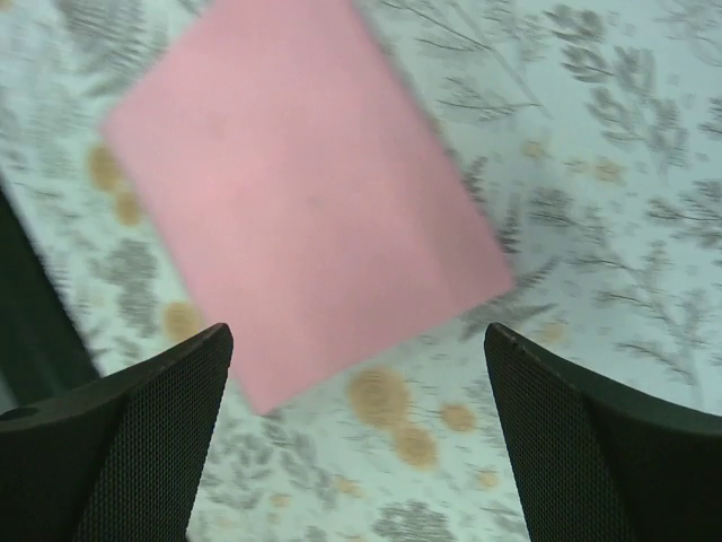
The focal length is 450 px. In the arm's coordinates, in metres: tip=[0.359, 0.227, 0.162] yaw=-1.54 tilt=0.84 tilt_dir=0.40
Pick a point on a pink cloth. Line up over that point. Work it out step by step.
Pink cloth: at (322, 228)
Going straight down, the gripper lands at: (443, 285)
Gap right in the picture ~ -0.083 m
Gap up in the picture ~ 0.035 m
Picture right, in the arm's axes = (cos(yaw), sin(yaw)) = (cos(-1.54), sin(-1.54)) = (0.031, -1.000)
Picture up, in the arm's axes = (-sin(yaw), cos(yaw)) = (1.000, 0.031)
Move = gap right * picture right + gap up * picture up = -0.083 * (0.031, -1.000) + 0.035 * (1.000, 0.031) = (0.032, 0.084) m
Goal = tip + move = (0.359, 0.227) + (0.032, 0.084) = (0.391, 0.311) m
Distance to move = sqrt(0.032**2 + 0.084**2) = 0.090 m
Lined up already (within 0.02 m)? 0.090 >= 0.02, so no
